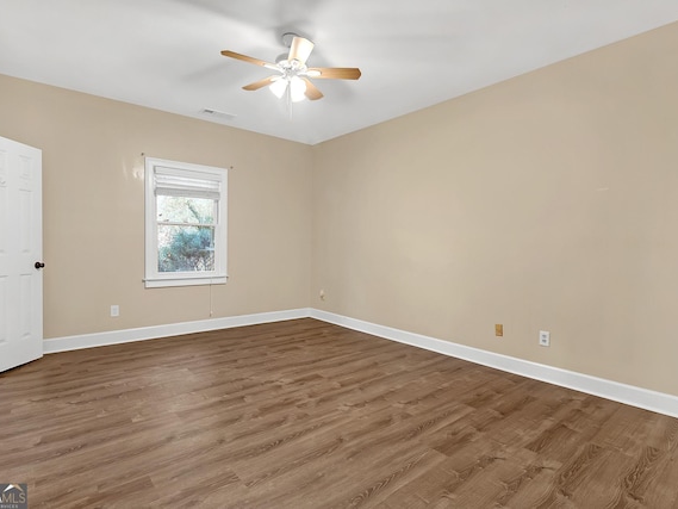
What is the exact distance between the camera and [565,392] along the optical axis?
9.99ft

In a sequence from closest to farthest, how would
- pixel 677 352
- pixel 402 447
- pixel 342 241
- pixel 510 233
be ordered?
pixel 402 447 < pixel 677 352 < pixel 510 233 < pixel 342 241

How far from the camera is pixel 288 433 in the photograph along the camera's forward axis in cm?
231

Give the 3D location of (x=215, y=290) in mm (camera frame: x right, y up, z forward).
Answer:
(-1682, -485, 5009)

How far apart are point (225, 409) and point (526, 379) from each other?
101 inches

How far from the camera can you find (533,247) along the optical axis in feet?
11.2

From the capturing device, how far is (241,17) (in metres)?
2.64

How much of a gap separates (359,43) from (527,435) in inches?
121

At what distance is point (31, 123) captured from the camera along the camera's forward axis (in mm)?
3717

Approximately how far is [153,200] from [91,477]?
335 centimetres

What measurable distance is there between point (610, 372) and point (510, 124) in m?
2.30

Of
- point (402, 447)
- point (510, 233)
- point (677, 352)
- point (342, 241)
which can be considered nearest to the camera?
point (402, 447)

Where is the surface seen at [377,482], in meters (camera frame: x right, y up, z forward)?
(0.19, -1.14, 1.86)

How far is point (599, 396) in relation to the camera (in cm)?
297

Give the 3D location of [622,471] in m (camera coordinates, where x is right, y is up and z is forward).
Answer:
(1.50, -1.15, 2.00)

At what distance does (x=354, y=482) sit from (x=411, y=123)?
3.83 meters

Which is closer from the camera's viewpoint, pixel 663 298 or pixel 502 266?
pixel 663 298

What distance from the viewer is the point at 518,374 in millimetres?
3446

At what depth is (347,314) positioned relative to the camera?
5.36m

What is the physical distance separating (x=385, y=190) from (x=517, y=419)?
303 cm

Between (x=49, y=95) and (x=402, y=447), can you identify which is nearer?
(x=402, y=447)

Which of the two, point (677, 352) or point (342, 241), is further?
point (342, 241)

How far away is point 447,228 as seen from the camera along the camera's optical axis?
410 cm
